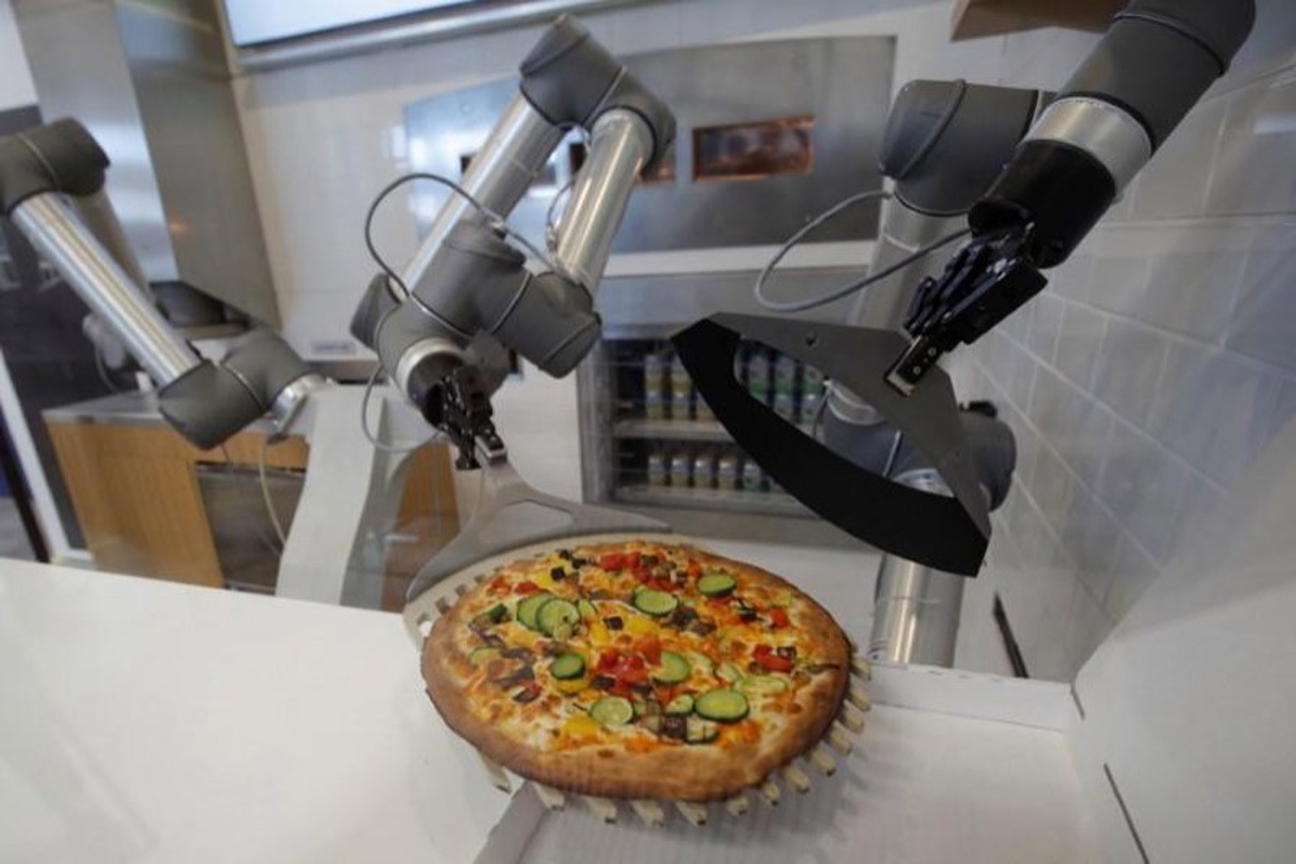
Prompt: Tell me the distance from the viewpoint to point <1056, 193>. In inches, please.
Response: Approximately 13.9 inches.

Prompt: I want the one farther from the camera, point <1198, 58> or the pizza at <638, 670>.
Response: The pizza at <638, 670>.

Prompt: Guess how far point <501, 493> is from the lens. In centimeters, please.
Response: Approximately 63.0 centimeters.

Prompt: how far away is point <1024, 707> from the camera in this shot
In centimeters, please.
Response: Approximately 50.5 centimeters.

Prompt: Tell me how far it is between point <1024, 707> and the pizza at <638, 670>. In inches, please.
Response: Approximately 11.3 inches.

